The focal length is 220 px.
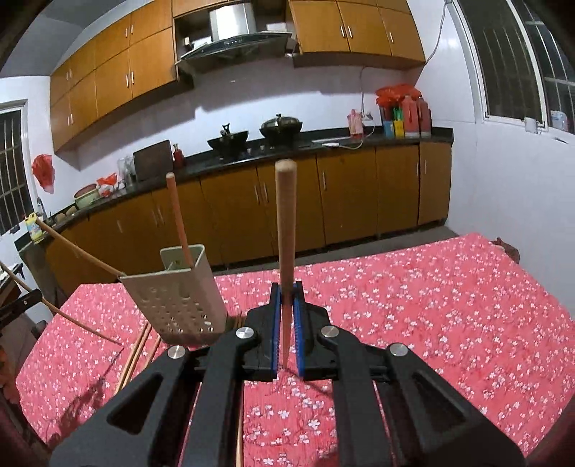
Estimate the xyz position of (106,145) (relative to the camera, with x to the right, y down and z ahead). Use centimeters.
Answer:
(-185.5, -90.3, 157.1)

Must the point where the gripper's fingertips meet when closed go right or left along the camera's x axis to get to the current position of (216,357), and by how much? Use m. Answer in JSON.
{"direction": "left", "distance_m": 0.024}

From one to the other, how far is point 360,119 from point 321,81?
47.9 centimetres

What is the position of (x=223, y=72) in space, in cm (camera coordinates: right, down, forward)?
(-54.2, -137.5, 146.8)

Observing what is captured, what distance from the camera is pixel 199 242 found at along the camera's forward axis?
4.909ft

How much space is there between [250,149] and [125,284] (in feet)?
4.477

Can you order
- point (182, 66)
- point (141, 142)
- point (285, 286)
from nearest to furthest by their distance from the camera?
point (285, 286), point (182, 66), point (141, 142)

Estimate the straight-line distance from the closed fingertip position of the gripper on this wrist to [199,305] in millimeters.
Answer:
184

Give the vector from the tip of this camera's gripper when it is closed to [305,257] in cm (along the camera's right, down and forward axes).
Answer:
(13.0, 14.0, 148.3)

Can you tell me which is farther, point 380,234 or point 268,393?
point 380,234

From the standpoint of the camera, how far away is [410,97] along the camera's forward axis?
1339mm

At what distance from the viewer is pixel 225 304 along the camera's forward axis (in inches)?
14.90

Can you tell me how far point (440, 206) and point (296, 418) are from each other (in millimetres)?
1900

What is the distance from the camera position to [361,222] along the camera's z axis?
5.056 feet

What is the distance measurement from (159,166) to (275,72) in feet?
4.298

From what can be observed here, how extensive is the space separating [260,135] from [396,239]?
4.605 ft

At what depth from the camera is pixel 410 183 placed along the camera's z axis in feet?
4.681

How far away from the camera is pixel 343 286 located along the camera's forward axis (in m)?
0.379

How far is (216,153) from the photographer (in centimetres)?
175.2

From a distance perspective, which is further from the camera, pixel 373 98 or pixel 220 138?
pixel 373 98

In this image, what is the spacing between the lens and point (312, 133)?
5.759 feet

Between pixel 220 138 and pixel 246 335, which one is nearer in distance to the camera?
pixel 246 335

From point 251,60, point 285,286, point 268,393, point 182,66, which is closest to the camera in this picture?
point 285,286

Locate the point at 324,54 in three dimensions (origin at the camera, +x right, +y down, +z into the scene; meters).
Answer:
(0.278, -1.326, 1.235)

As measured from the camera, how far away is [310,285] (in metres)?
0.397

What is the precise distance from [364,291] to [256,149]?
4.496 feet

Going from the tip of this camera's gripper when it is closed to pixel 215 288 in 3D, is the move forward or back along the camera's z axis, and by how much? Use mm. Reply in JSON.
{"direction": "forward", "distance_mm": 167}
